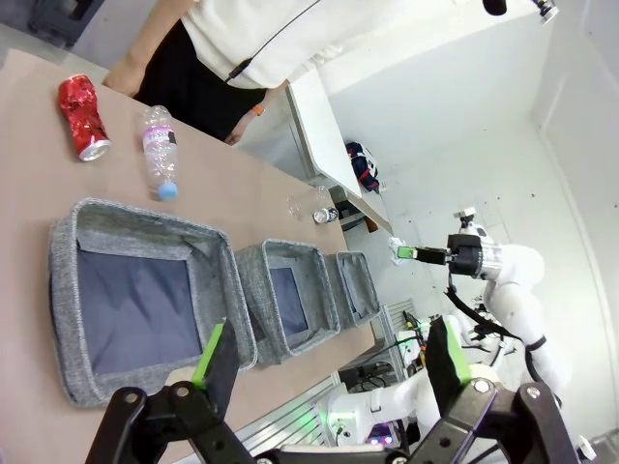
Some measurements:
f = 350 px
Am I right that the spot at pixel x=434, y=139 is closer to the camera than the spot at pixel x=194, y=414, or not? No
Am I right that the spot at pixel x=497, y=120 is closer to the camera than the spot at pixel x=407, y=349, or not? No
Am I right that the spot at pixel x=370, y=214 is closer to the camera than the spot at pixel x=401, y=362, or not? No
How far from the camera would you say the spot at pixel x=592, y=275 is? ~288 cm
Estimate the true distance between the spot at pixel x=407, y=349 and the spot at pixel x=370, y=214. ~110 cm
